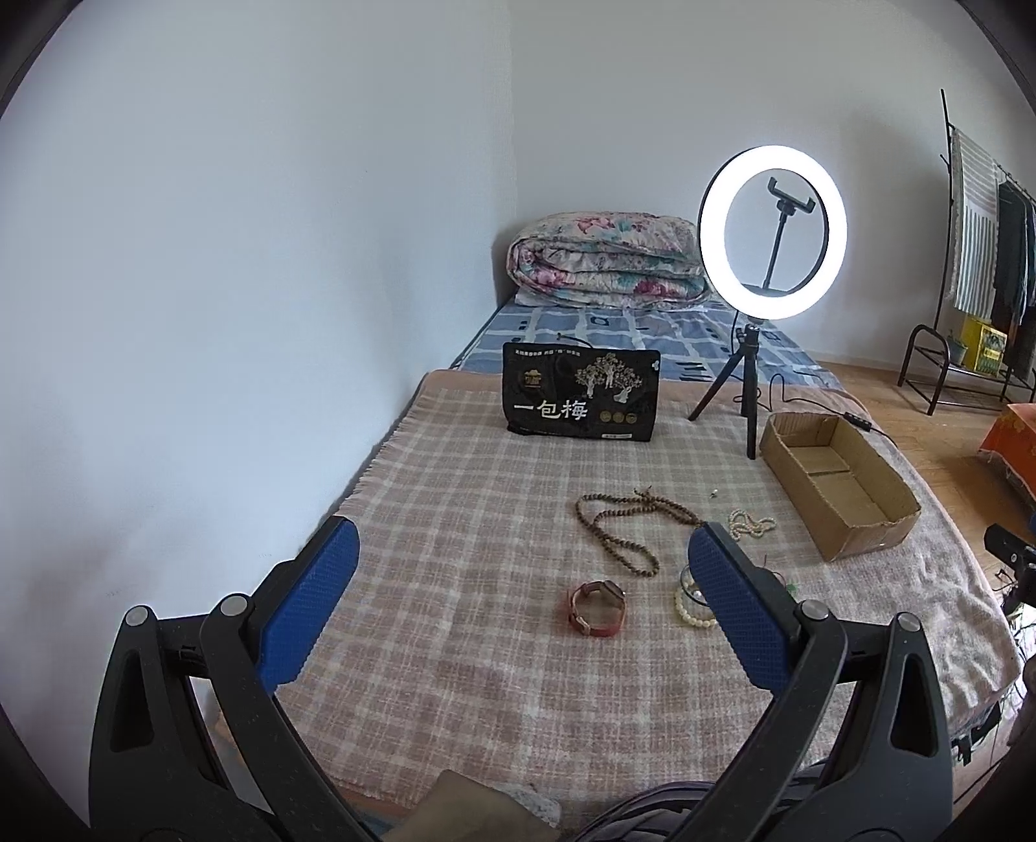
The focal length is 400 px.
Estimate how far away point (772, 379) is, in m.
0.80
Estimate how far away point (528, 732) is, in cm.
24.6
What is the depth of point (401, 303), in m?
0.68
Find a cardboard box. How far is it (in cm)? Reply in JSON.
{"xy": [854, 504], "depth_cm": 41.3}
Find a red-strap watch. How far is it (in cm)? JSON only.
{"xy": [609, 589], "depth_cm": 36.0}
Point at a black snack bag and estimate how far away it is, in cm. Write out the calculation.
Location: (559, 390)
Endpoints: (503, 386), (657, 395)
Span in the image = sqrt((657 - 503)^2 + (395 - 386)^2) = 154 px
Real span ≈ 23.5 cm
Depth = focal length * real span / span in the image = 400 * 23.5 / 154 = 61.0 cm
